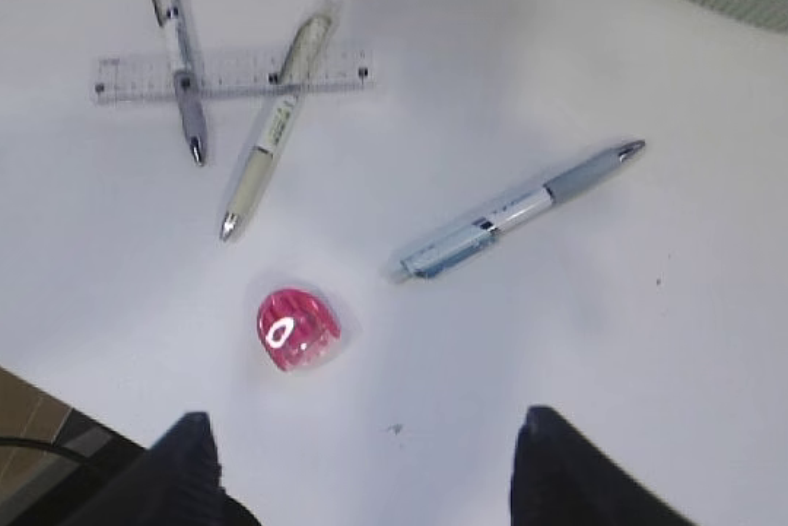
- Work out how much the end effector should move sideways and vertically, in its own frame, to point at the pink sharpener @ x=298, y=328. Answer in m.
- left 0.03 m, then down 0.10 m
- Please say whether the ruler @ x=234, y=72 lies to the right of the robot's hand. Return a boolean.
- false
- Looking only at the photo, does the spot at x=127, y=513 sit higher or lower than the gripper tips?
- lower
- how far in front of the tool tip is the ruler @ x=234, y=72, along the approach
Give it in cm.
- 32 cm
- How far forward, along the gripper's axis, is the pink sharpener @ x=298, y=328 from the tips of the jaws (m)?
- 0.23 m
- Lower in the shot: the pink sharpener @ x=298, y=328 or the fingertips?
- the fingertips
